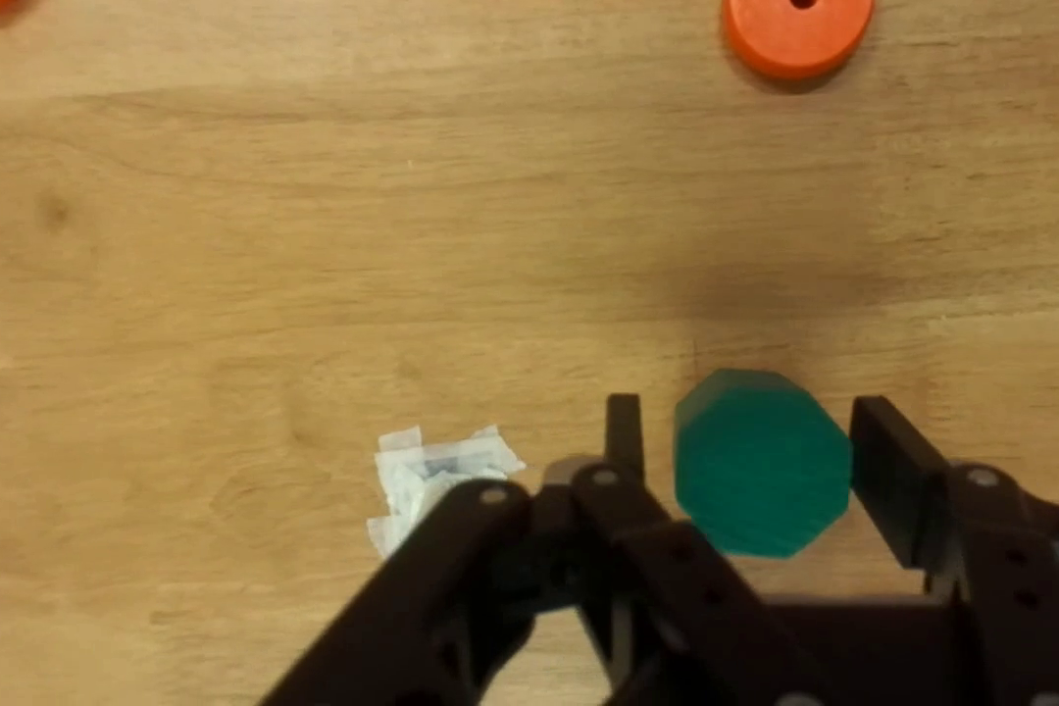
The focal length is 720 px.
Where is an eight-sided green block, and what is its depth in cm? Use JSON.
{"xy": [763, 449], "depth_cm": 15.1}
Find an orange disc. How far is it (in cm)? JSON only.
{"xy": [793, 37], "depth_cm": 18.0}
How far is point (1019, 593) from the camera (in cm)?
8.9
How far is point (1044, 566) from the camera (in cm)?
9.4
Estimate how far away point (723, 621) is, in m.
0.08
